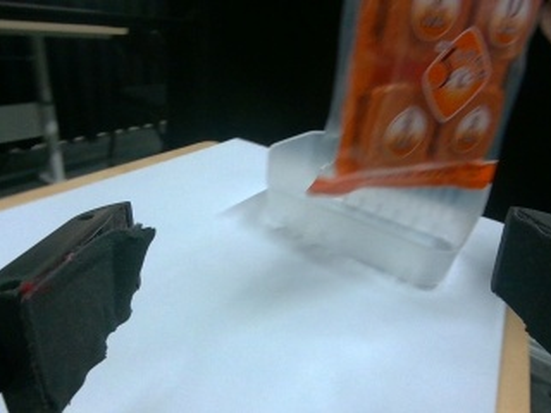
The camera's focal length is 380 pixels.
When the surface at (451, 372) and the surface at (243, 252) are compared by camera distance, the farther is the surface at (243, 252).
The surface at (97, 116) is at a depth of 238.7 cm.
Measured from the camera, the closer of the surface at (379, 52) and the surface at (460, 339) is the surface at (379, 52).
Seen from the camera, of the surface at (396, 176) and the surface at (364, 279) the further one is the surface at (364, 279).
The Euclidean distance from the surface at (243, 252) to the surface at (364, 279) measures 13.1 cm.
